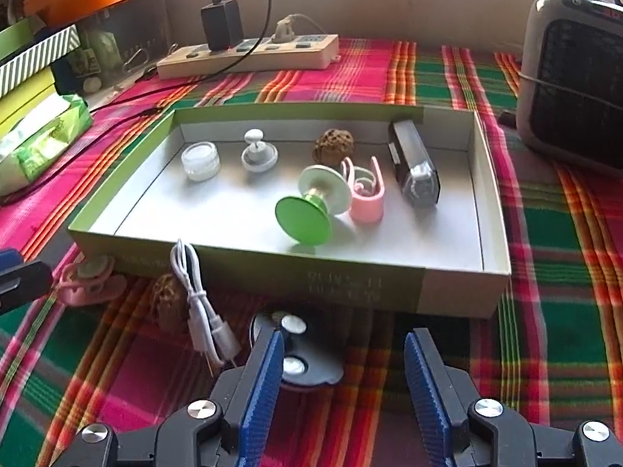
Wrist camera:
Operator: Measure the width of the dark cylinder from the image. Answer in mm. No need to be exact.
Robot: 23 mm
Operator: Which has the larger distance to the camera, the brown walnut or the small white jar?
Robot: The small white jar
Operator: I want to know how far the white knob is from the camera. Answer in mm. No need to be exact.
Robot: 240 mm
Operator: Quick one: depth of the dark cylinder? Answer in mm. No need to be exact.
Robot: 205 mm
Operator: The green spool and the pink holder: which of them is farther from the lens?
Robot: The pink holder
